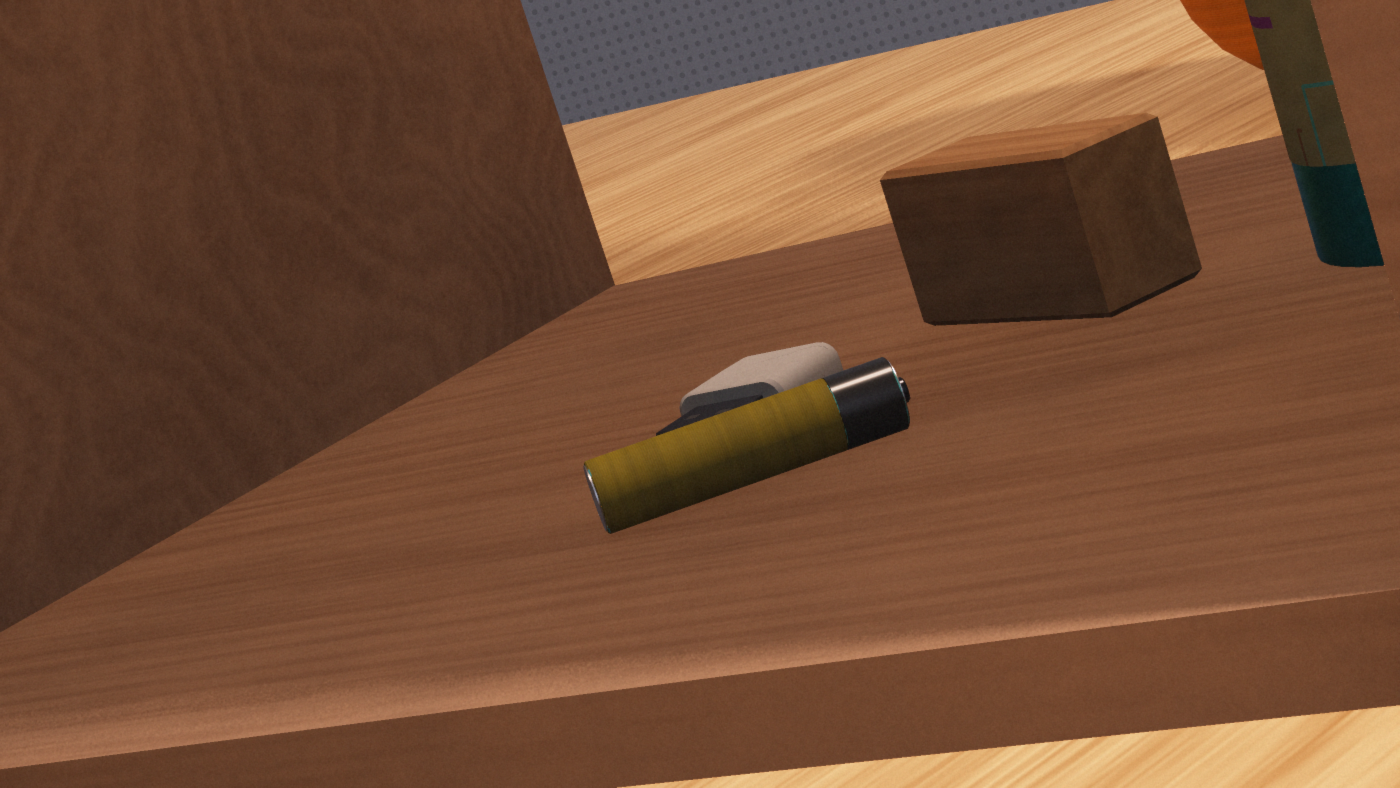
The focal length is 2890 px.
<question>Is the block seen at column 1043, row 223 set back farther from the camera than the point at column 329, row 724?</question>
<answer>yes</answer>
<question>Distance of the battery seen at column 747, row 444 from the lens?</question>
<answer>approximately 389 mm</answer>
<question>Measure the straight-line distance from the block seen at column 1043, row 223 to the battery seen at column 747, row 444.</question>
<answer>approximately 67 mm</answer>
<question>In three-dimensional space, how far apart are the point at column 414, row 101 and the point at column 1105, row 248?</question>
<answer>approximately 192 mm</answer>
